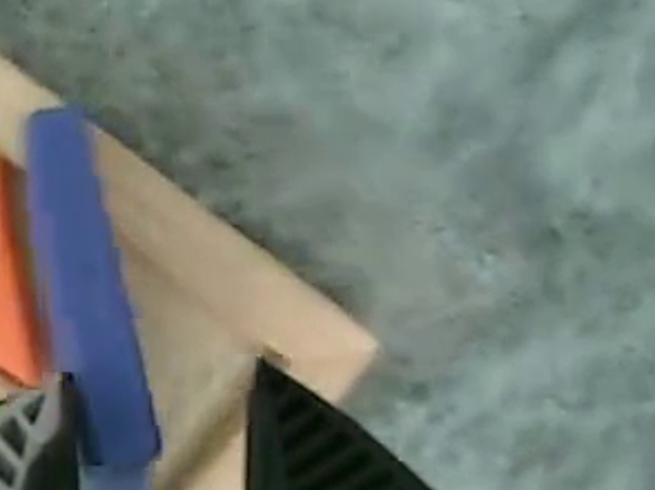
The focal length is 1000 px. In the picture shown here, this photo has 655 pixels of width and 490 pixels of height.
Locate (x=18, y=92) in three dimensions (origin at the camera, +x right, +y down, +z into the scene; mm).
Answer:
(-39, -20, 125)

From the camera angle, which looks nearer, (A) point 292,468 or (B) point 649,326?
(A) point 292,468

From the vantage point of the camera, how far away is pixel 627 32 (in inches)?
5.84

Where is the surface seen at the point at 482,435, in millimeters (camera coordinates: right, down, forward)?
(23, 29, 156)

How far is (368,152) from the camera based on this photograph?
145 mm

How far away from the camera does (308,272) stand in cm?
14.7

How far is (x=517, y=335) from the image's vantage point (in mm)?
154

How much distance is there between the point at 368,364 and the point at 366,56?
0.145 ft

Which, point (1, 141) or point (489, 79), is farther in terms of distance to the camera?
point (489, 79)

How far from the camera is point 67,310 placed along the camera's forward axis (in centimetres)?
12.0

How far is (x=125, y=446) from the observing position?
0.391 ft

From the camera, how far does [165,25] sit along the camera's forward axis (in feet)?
0.450

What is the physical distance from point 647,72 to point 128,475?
0.091 m

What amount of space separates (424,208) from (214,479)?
0.050 m

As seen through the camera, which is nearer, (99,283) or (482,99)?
(99,283)

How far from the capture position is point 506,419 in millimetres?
156

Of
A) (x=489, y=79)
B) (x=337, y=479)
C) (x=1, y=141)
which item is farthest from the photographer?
(x=489, y=79)

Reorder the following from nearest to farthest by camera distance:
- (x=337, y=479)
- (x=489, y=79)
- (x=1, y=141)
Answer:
(x=337, y=479)
(x=1, y=141)
(x=489, y=79)

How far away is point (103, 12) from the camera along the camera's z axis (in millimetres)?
135

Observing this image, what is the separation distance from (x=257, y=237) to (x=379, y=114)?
0.024 m

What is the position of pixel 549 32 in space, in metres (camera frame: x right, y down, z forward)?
(0.030, -0.029, 0.147)

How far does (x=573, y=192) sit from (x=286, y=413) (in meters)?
0.059

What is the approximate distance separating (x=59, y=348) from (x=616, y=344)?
0.272 feet
